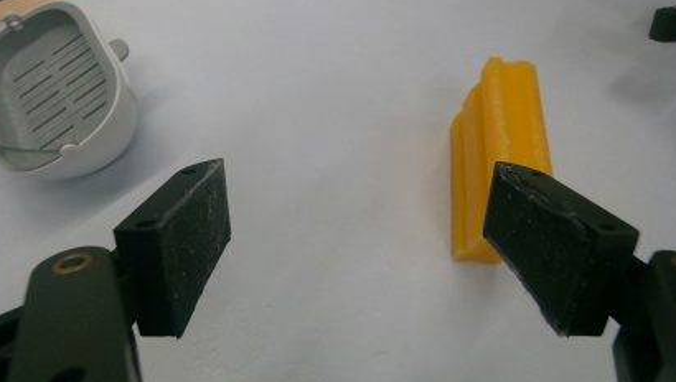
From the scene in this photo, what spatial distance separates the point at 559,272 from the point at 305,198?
0.582 feet

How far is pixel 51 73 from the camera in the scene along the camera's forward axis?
0.237 m

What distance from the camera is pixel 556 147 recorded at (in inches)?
10.54

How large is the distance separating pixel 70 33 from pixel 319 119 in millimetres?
181

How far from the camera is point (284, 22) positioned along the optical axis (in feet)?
1.030

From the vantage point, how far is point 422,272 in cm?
22.1

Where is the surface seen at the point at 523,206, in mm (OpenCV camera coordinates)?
(46, 4, 89)

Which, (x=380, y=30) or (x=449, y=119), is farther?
(x=380, y=30)

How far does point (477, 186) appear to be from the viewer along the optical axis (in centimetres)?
20.2

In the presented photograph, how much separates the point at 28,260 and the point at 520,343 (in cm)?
29.6

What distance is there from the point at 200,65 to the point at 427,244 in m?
0.226

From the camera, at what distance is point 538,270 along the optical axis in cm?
8.4

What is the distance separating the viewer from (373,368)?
196 millimetres

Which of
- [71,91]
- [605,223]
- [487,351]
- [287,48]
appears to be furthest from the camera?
[287,48]

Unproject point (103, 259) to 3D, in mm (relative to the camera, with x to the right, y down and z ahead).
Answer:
(-47, 14, 71)

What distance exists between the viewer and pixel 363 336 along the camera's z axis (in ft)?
0.666

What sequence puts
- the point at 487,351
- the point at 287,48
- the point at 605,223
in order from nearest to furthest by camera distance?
1. the point at 605,223
2. the point at 487,351
3. the point at 287,48

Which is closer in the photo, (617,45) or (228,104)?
(228,104)

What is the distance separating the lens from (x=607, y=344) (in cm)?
20.7

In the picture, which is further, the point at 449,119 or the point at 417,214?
the point at 449,119

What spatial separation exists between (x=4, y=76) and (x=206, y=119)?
0.136 m

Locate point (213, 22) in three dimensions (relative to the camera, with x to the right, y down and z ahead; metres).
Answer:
(-0.109, -0.148, 0.312)

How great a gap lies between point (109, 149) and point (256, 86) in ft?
0.376
